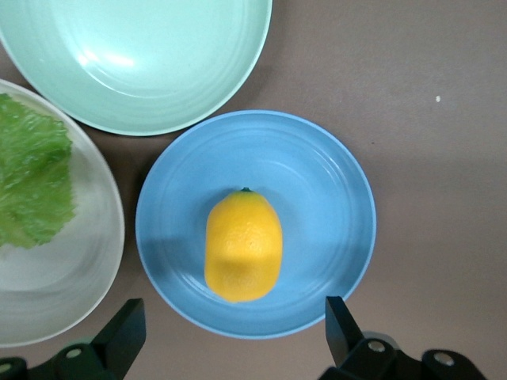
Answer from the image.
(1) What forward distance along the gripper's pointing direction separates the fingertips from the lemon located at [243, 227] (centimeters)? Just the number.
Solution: 5.6
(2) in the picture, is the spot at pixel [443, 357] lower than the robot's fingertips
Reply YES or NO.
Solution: YES.
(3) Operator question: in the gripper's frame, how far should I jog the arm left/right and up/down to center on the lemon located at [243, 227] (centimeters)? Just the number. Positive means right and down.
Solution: [0.3, -2.8]
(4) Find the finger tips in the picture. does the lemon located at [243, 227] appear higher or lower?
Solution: Higher.
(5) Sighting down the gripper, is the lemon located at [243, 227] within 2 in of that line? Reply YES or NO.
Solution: YES.
